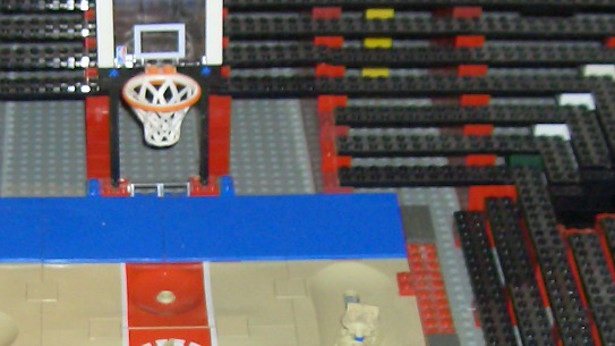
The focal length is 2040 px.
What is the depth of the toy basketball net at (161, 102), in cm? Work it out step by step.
Opposite edges: (183, 74), (147, 144)
True span: about 4.1 cm
Apparent span = sqrt((183 - 147)^2 + (144 - 74)^2) = 79 px
Distance from the camera = focal length * true span / apparent span = 2040 * 4.1 / 79 = 105.9 cm
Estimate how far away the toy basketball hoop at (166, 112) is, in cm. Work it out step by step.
Opposite edges: (185, 74), (148, 145)
True span: about 4.1 cm
Apparent span = sqrt((185 - 148)^2 + (145 - 74)^2) = 80 px
Distance from the camera = focal length * true span / apparent span = 2040 * 4.1 / 80 = 104.5 cm
